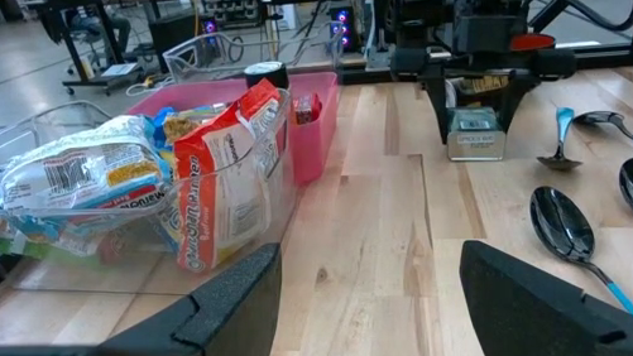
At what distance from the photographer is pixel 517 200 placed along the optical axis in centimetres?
36.1

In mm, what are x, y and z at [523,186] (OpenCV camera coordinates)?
(197, 8, 378)

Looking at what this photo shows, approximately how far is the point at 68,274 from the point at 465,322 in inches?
12.22

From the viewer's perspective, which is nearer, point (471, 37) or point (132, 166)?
point (132, 166)

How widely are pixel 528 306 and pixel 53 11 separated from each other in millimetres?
3877

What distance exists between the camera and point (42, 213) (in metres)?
0.29

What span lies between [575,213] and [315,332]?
0.699 feet

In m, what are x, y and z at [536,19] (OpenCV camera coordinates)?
(0.396, -0.285, 0.719)

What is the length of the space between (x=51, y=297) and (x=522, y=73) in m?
0.47

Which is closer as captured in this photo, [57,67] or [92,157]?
[92,157]

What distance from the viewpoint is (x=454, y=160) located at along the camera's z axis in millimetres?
437

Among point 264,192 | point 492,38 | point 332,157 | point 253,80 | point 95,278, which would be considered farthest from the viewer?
point 332,157

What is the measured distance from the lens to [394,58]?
439mm

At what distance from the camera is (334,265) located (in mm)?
317

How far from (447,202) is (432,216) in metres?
0.03

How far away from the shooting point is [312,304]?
0.28m

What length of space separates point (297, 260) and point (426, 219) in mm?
118

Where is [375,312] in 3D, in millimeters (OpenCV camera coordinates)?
(40, 90, 271)

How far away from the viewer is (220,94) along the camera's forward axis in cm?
51.4

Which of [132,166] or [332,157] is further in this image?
[332,157]

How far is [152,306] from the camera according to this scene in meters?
0.30

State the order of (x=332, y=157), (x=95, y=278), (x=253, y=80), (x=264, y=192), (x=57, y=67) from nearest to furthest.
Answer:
(x=264, y=192)
(x=95, y=278)
(x=253, y=80)
(x=332, y=157)
(x=57, y=67)

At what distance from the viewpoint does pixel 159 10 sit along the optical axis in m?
3.43
